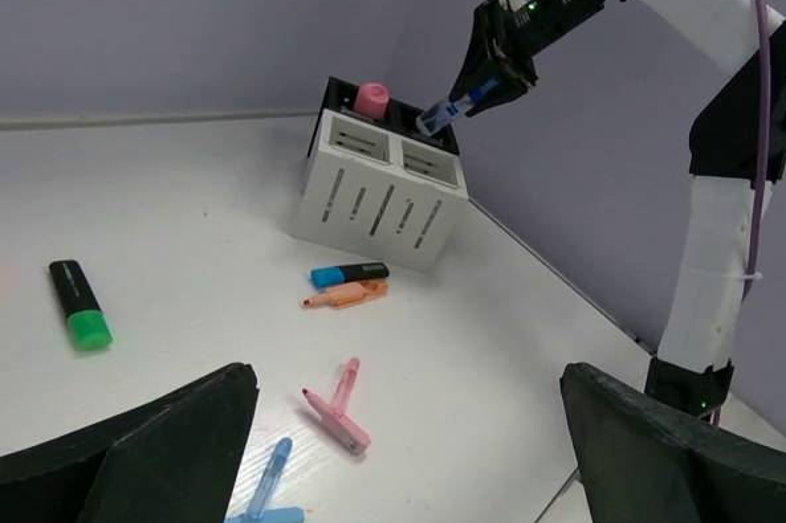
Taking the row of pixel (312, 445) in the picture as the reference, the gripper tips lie above it.
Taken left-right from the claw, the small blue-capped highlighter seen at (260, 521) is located 12 centimeters left.
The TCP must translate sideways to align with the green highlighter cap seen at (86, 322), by 28 centimeters left.
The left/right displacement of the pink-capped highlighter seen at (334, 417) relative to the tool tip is 8 centimeters left.
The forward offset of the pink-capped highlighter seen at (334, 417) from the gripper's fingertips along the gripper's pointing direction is 14 centimeters.
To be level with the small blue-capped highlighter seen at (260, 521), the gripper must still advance 4 centimeters.
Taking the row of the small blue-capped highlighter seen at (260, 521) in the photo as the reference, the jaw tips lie above it.
